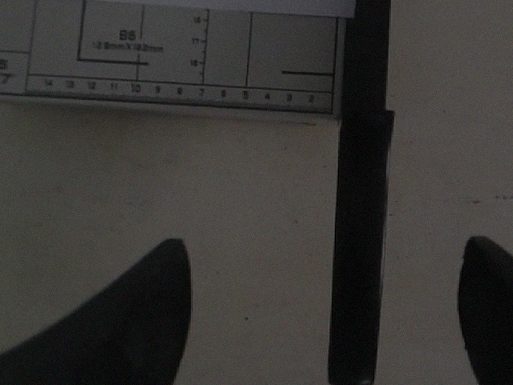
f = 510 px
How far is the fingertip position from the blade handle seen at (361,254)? 61 millimetres
